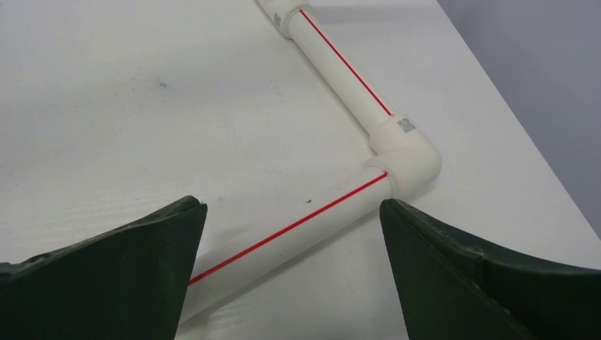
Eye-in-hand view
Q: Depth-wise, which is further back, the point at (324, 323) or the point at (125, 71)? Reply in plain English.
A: My answer is the point at (125, 71).
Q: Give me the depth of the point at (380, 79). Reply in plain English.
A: 26.8 cm from the camera.
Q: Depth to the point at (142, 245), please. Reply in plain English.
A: About 9.0 cm.
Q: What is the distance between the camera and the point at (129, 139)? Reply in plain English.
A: I'd estimate 21.0 cm.
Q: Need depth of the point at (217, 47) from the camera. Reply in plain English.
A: Estimated at 26.4 cm.
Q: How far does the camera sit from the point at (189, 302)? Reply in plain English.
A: 15.4 cm or so.
